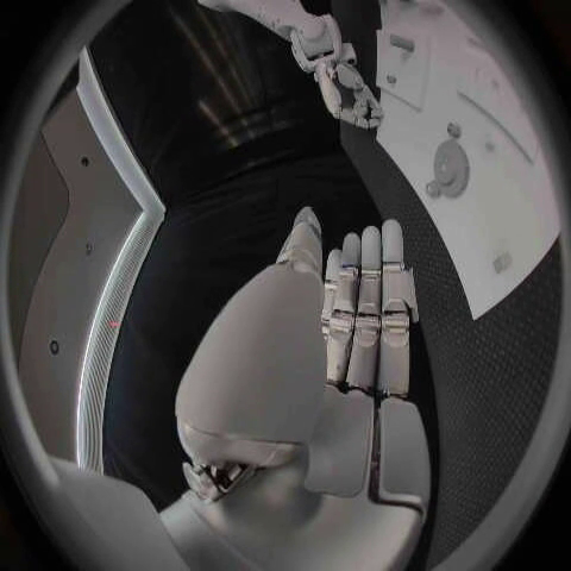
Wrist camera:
Which one is closer up, pixel (265, 211) or pixel (155, 181)? Answer: Pixel (265, 211).
How far away does pixel (212, 199) sit from the point where this was shot? Answer: 1.4 m.
What's the range from the camera to pixel (196, 154)? Answer: 1.2 m.
